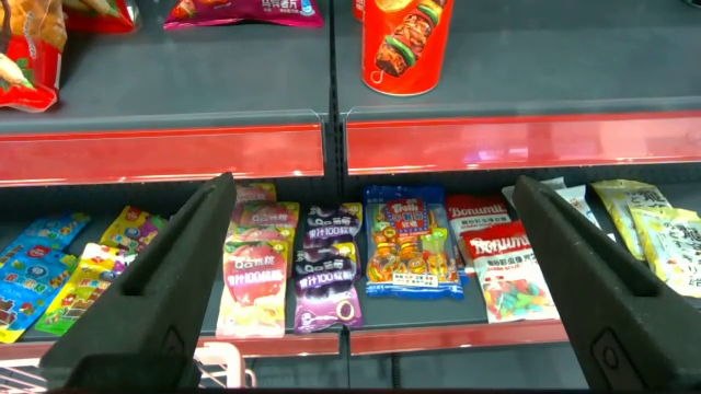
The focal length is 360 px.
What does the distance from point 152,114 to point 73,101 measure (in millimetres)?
79

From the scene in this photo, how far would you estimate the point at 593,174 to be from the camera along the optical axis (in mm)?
762

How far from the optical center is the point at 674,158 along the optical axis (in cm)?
26.9

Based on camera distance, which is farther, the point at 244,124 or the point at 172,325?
the point at 244,124

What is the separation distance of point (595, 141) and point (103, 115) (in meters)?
0.37

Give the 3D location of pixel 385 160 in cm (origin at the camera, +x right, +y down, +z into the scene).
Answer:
(2.4, -3.4, 26.5)

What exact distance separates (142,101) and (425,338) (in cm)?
51.4

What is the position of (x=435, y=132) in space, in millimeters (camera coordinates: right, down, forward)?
(59, -52, 254)

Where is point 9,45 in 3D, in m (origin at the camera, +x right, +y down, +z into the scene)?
(-0.265, -0.124, 0.271)

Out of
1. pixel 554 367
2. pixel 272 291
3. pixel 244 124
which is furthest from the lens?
pixel 554 367

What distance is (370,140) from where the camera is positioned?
258 millimetres

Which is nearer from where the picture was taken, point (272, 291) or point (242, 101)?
point (242, 101)

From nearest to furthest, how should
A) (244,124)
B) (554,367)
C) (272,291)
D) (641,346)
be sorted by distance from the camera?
1. (641,346)
2. (244,124)
3. (272,291)
4. (554,367)

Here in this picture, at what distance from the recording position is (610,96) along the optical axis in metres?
0.26

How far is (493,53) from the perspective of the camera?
31.5cm

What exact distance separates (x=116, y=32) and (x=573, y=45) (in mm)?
457

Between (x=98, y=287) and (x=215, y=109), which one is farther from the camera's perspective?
(x=98, y=287)

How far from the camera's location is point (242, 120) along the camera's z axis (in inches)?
9.97

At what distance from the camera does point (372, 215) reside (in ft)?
2.16

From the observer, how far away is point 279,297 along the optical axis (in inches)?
23.01

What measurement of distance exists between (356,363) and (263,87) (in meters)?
0.81

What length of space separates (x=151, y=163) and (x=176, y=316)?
0.731 ft

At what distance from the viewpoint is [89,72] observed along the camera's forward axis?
31.3 centimetres
